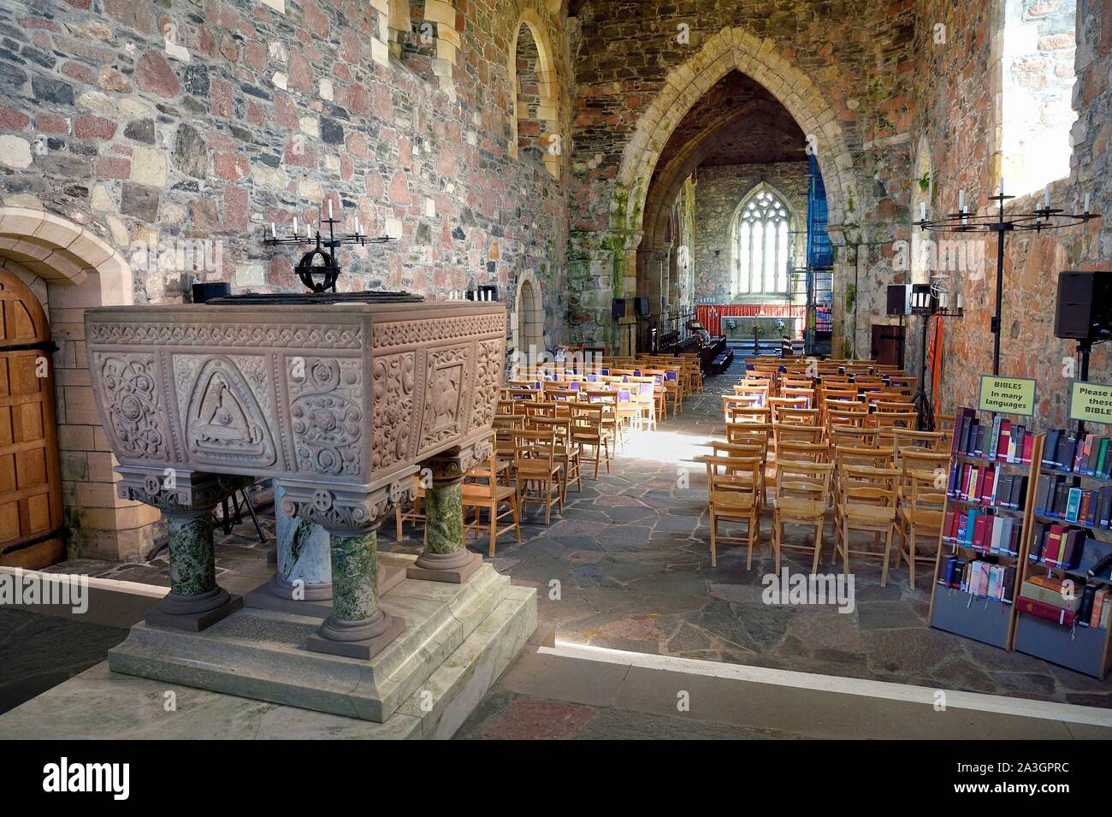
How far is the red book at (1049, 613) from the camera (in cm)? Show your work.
Edge pixels: (1016, 603), (1075, 620)
Actual span ≈ 32.8 cm
Span in pixels = √((1075 − 1016)² + (620 − 603)²) = 61 px
Focal length ≈ 770 px
Distance = focal length × actual span / span in pixels = 770 × 32.8 / 61 = 414.0 cm
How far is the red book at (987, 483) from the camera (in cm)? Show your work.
Edge pixels: (990, 468), (987, 503)
Actual span ≈ 20.0 cm
Span in pixels = √((990 − 987)² + (503 − 468)²) = 35 px
Distance = focal length × actual span / span in pixels = 770 × 20.0 / 35 = 440.0 cm
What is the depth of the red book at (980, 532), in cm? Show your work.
Edge pixels: (984, 514), (978, 546)
Actual span ≈ 19.1 cm
Span in pixels = √((984 − 978)² + (546 − 514)²) = 33 px
Distance = focal length × actual span / span in pixels = 770 × 19.1 / 33 = 445.7 cm
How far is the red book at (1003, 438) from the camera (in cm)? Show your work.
Edge pixels: (1006, 420), (1000, 461)
Actual span ≈ 23.3 cm
Span in pixels = √((1006 − 1000)² + (461 − 420)²) = 41 px
Distance = focal length × actual span / span in pixels = 770 × 23.3 / 41 = 437.6 cm
